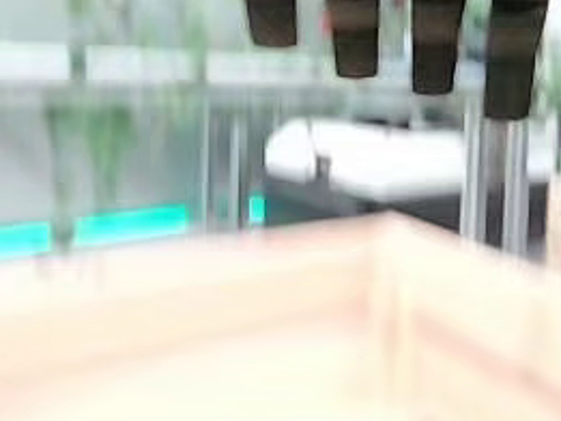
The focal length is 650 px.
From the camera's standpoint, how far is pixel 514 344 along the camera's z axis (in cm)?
35.0

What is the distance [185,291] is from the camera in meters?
0.412

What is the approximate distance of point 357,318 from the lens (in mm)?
463

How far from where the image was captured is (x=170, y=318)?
0.412 metres

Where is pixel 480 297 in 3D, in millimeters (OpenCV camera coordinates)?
(114, 49, 370)

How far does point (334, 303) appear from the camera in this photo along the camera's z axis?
0.455 meters

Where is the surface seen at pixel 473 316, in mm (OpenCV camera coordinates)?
(112, 61, 377)

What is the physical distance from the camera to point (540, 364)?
13.16 inches

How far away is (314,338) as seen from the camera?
45.4 centimetres

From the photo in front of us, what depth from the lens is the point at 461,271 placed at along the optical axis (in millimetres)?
384

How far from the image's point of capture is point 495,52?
0.421 ft
